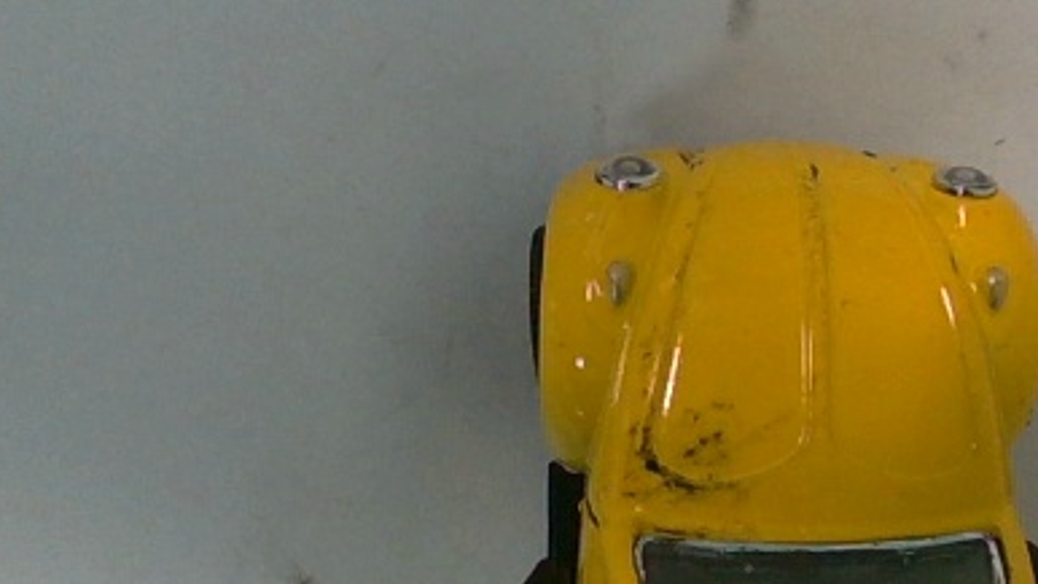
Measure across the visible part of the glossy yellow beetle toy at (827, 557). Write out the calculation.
True size ~ 3.5 cm
Opposite edges: (579, 557), (1028, 557)
Size in pixels = 1028 - 579 = 449 px
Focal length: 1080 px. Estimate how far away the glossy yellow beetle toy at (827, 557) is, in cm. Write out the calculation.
Distance = focal length * true size / size in pixels = 1080 * 3.5 / 449 = 8.4 cm
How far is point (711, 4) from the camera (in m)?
0.12
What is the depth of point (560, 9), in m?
0.11
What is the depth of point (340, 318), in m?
0.11
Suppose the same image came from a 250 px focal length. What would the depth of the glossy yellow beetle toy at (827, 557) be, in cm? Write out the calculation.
Distance = focal length * true size / size in pixels = 250 * 3.5 / 449 = 1.9 cm
